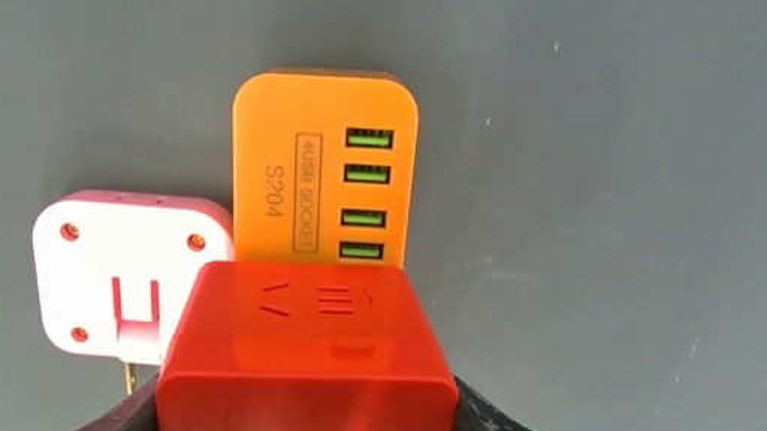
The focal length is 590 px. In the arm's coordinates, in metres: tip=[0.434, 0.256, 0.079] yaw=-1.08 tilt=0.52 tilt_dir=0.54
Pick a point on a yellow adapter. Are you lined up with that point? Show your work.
Yellow adapter: pixel (326, 139)
Where the gripper would land: (309, 382)
Offset right in the picture: about 0.003 m
Offset up in the picture: about 0.057 m
Picture right, in the arm's axes = (cos(yaw), sin(yaw)) = (cos(-1.08), sin(-1.08)) = (0.471, -0.882)
Picture up, in the arm's axes = (-sin(yaw), cos(yaw)) = (0.882, 0.471)
Move = offset right * picture right + offset up * picture up = 0.003 * (0.471, -0.882) + 0.057 * (0.882, 0.471) = (0.052, 0.024) m
Goal = tip + move = (0.434, 0.256) + (0.052, 0.024) = (0.486, 0.280) m
Length of the move = sqrt(0.052^2 + 0.024^2) = 0.057 m
Lined up (within 0.02 m)? 0.057 >= 0.02, so no
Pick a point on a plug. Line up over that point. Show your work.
Plug: pixel (305, 394)
Where the gripper would land: (309, 382)
Offset right in the picture: about 0.001 m
Offset up in the picture: about 0.014 m (measured in the arm's xy plane; from this camera angle, the point appears below the landing spot)
Picture right, in the arm's axes = (cos(yaw), sin(yaw)) = (cos(-1.08), sin(-1.08)) = (0.471, -0.882)
Picture up, in the arm's axes = (-sin(yaw), cos(yaw)) = (0.882, 0.471)
Move = offset right * picture right + offset up * picture up = 0.001 * (0.471, -0.882) + 0.014 * (0.882, 0.471) = (0.013, 0.006) m
Goal = tip + move = (0.434, 0.256) + (0.013, 0.006) = (0.447, 0.262) m
Length of the move = sqrt(0.013^2 + 0.006^2) = 0.014 m
Lined up before the move (within 0.02 m)? 0.014 < 0.02, so yes
